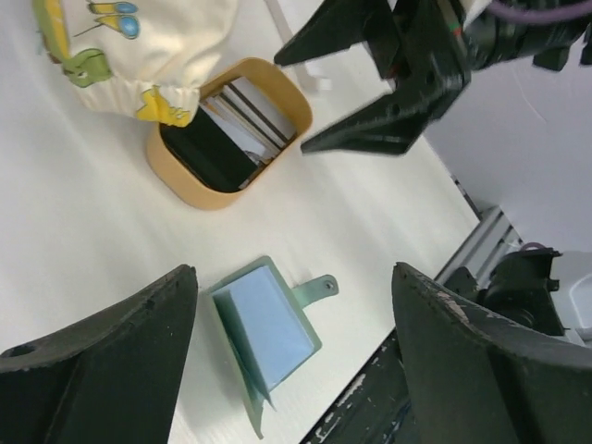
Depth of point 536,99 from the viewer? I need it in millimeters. 595
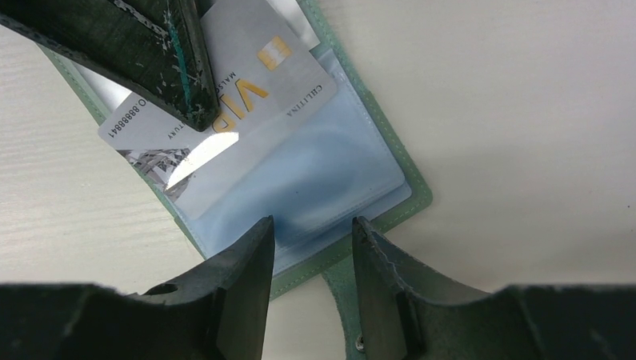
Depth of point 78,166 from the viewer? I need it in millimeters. 152
